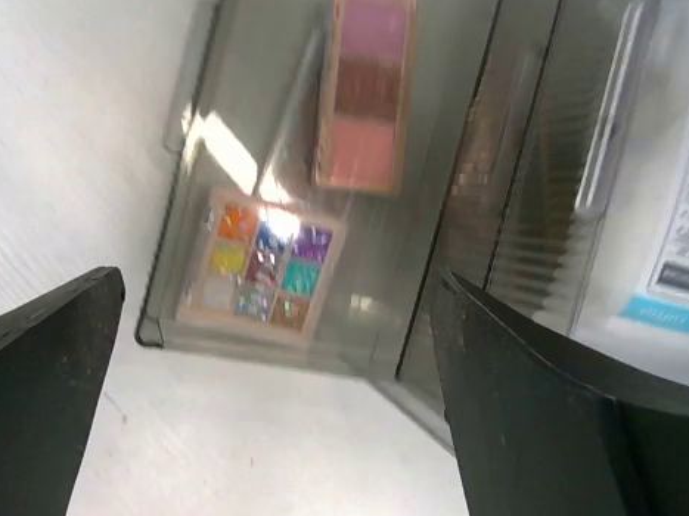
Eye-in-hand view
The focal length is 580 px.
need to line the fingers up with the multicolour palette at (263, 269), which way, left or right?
left

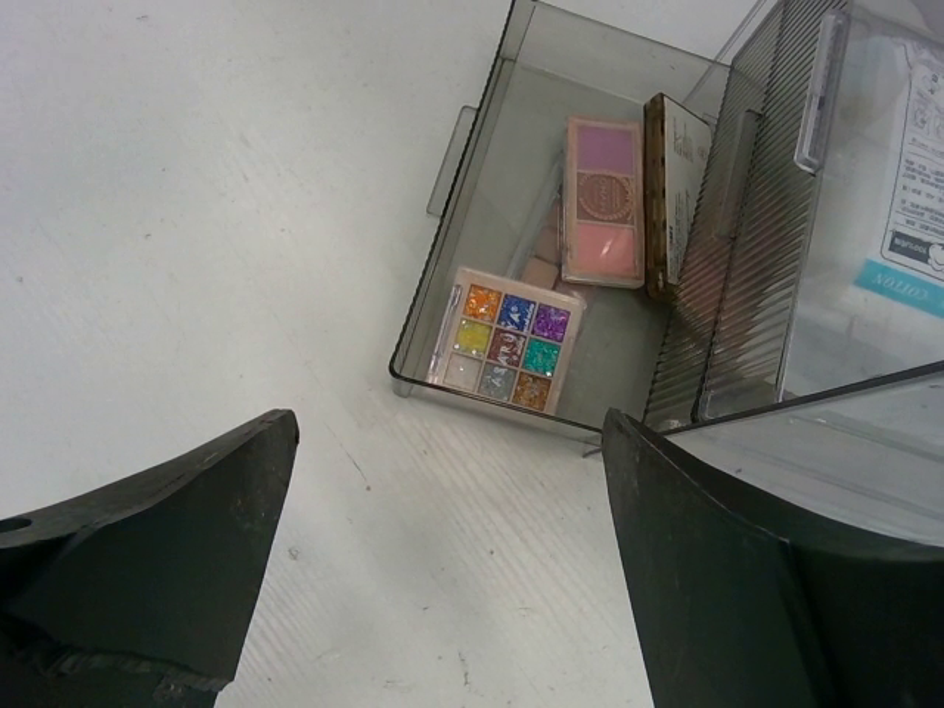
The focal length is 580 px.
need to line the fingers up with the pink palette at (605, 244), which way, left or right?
right

